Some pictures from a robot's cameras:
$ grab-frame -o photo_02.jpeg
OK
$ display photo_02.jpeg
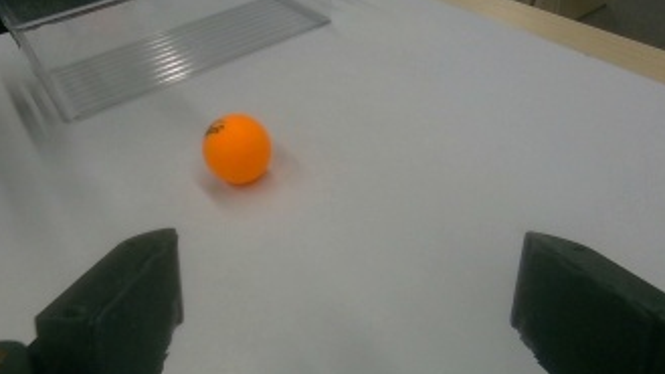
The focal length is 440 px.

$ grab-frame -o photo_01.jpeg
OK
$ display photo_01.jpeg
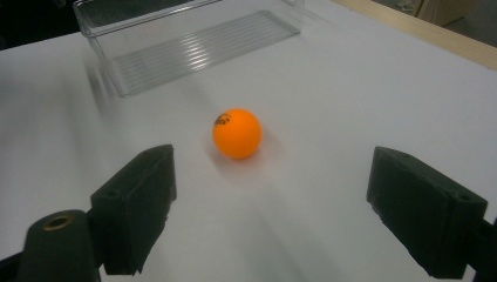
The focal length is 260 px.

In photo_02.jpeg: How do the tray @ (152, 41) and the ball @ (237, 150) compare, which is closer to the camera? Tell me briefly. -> the ball
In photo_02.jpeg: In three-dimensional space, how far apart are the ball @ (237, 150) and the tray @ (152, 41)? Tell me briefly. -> 22.6 centimeters or so.
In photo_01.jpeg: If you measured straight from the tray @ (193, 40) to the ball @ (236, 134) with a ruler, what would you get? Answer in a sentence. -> I'd say 22.0 centimeters.
